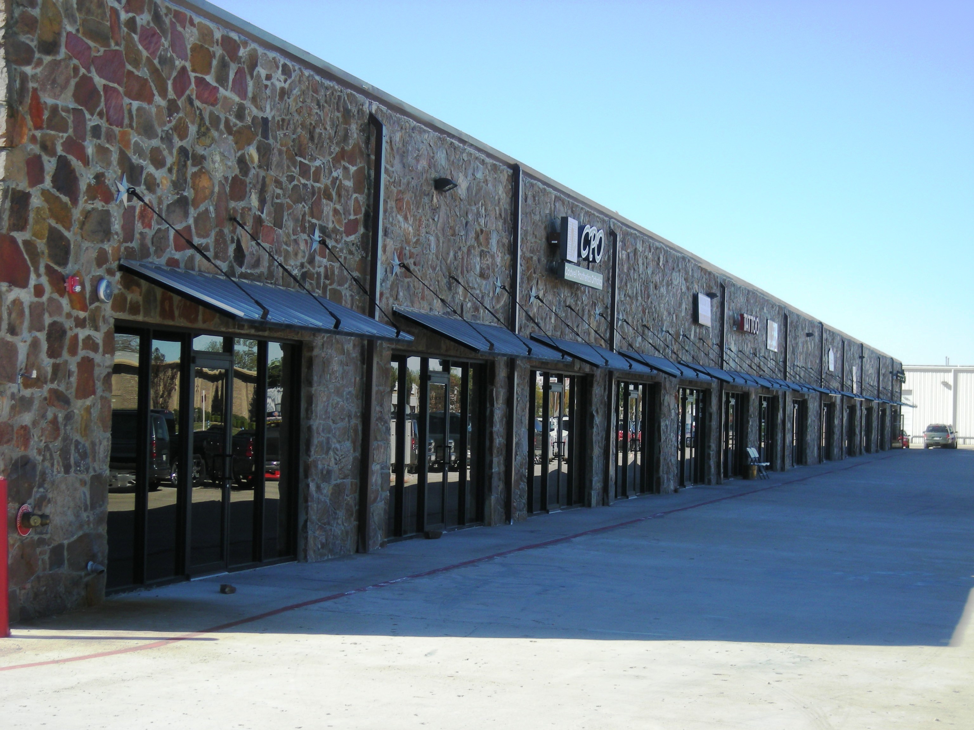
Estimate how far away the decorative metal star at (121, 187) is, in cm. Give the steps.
Opposite edges: (123, 174), (122, 203)
Real size ~ 24.8 cm
Size in pixels = sqrt((123 - 122)**2 + (203 - 174)**2) = 29 px
Focal length ~ 1910 px
Distance = focal length * real size / size in pixels = 1910 * 24.8 / 29 = 1633.4 cm
